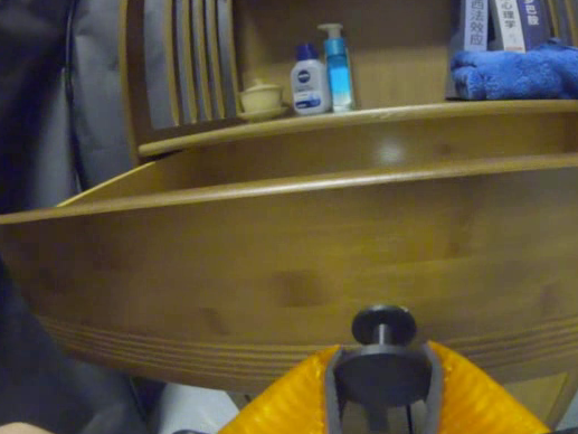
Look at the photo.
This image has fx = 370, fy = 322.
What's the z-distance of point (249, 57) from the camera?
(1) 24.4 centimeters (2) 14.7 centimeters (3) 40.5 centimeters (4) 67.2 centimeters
4
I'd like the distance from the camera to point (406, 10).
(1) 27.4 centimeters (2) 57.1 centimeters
2
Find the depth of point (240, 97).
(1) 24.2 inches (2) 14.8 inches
1
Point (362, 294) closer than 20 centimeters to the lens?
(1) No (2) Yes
2
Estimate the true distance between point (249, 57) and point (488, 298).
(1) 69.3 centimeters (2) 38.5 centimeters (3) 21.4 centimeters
1
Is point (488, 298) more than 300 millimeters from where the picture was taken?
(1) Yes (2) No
2
